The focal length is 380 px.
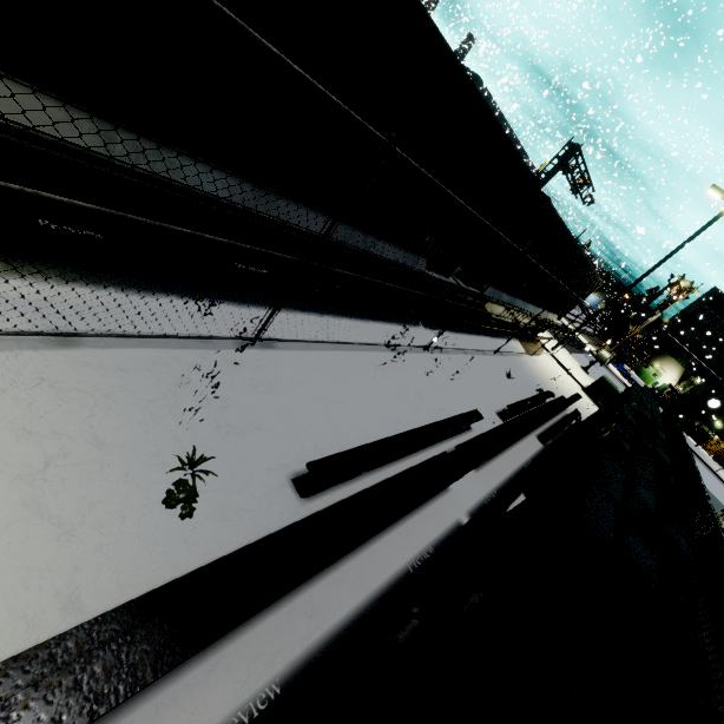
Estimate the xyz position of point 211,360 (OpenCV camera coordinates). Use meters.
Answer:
(-1.87, -0.02, 4.69)

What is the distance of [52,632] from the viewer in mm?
2286

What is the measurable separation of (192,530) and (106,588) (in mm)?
702

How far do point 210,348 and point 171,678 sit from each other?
132 inches

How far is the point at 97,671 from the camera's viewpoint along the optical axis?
180cm

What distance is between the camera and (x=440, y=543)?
500 centimetres

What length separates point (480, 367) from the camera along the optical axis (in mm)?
11489

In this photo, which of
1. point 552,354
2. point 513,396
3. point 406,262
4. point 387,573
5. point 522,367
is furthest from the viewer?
point 552,354

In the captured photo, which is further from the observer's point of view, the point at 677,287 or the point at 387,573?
the point at 677,287

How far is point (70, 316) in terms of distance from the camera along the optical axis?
374 cm

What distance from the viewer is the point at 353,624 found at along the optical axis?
3482 mm

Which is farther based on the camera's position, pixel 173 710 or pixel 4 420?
pixel 4 420

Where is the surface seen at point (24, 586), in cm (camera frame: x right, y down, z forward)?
(-212, 141, 233)

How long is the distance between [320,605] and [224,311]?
3780 mm

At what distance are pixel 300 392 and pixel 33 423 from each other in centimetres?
292

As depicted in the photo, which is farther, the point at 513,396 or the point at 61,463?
the point at 513,396

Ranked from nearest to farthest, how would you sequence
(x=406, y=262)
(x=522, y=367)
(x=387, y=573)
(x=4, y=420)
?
(x=4, y=420)
(x=387, y=573)
(x=406, y=262)
(x=522, y=367)

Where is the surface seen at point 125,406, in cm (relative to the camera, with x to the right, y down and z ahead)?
(-225, 42, 358)

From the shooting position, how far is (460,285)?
9.50m

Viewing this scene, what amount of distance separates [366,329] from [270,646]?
19.0 feet

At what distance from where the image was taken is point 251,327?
4939 mm

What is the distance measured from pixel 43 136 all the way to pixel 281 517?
3.80 m

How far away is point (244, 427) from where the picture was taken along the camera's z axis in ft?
14.1
